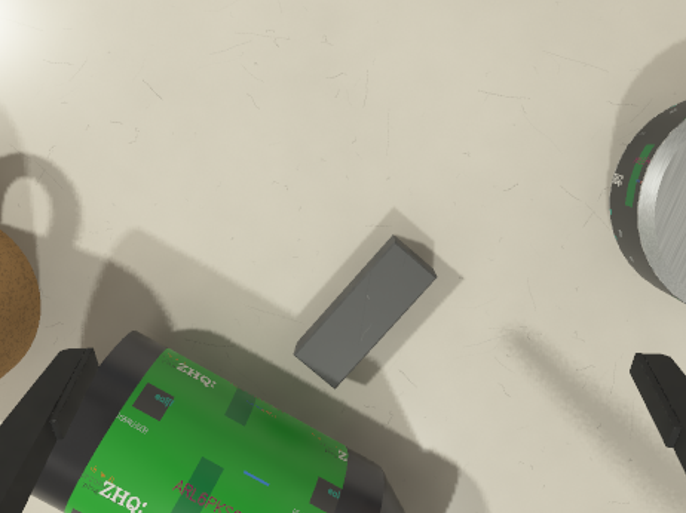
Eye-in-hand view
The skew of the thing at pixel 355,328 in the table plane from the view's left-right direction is 49°.
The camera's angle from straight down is 13°.
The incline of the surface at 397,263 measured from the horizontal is 0°.
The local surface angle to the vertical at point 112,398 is 46°.
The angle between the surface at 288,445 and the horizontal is 73°.
